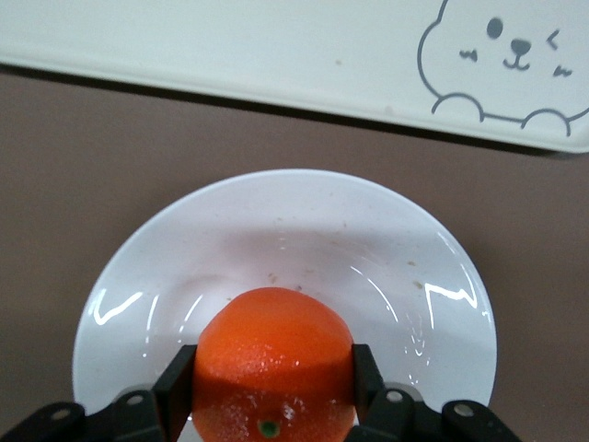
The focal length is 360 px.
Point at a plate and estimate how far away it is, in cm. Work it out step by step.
Location: (334, 237)
Edges: (91, 292), (484, 288)
Size in pixels = √((484 - 91)² + (292 - 288)²) = 393 px
True size ≈ 20.2 cm
Distance = focal length × true size / size in pixels = 360 × 20.2 / 393 = 18.5 cm
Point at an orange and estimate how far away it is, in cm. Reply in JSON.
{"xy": [274, 366], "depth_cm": 13.2}
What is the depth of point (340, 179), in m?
0.174
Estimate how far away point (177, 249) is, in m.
0.183
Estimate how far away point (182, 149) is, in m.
0.194
